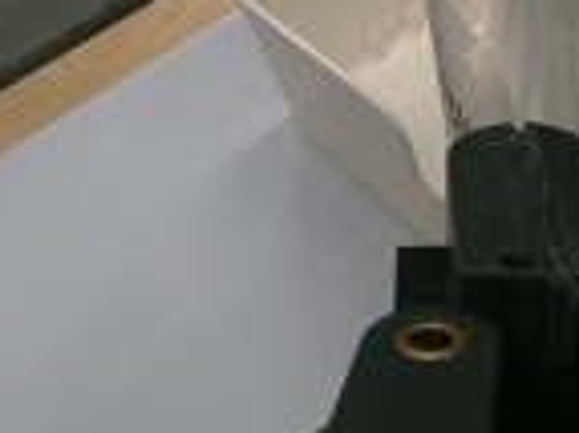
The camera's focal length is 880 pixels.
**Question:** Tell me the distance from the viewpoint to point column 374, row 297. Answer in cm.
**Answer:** Approx. 35.3 centimetres

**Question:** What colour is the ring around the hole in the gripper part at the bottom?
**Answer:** The ring is a brassy gold colour.

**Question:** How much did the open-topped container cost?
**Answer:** Can't tell from the photo.

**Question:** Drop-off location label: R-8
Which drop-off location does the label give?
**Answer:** R-8

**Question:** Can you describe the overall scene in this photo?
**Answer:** A pale, open-topped container stands on a plain, light surface, with something clear and shiny at the top right. Dark gripper parts fill the lower right, and a strip of wood crosses the upper left corner.

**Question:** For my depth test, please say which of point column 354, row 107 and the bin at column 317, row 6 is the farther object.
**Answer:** The bin at column 317, row 6

